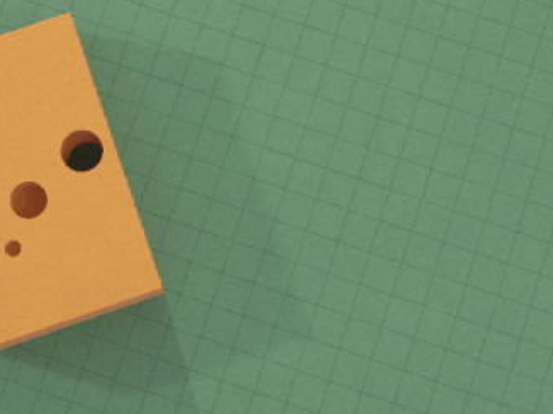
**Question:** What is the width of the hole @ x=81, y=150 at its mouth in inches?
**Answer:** approximately 0.8 inches

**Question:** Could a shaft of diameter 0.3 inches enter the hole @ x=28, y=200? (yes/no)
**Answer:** yes

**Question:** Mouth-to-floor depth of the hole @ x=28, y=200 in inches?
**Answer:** approximately 0.6 inches

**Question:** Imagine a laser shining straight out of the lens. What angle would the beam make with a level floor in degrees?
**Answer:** approximately 83°

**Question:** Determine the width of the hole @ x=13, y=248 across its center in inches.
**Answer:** approximately 0.3 inches

